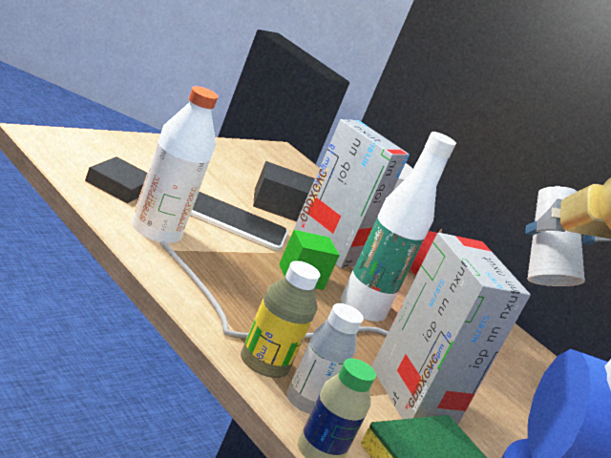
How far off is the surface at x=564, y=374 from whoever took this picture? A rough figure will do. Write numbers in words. Eighty-three centimetres.
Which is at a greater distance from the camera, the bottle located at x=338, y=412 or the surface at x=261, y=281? The surface at x=261, y=281.
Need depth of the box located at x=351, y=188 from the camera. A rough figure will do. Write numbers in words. One hundred sixteen centimetres.
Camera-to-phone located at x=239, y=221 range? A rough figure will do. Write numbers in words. One hundred seventeen centimetres.
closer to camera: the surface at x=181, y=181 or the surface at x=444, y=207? The surface at x=181, y=181.
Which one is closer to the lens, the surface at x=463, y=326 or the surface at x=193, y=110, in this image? The surface at x=463, y=326.
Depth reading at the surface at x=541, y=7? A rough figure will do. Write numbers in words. One hundred thirty-nine centimetres.
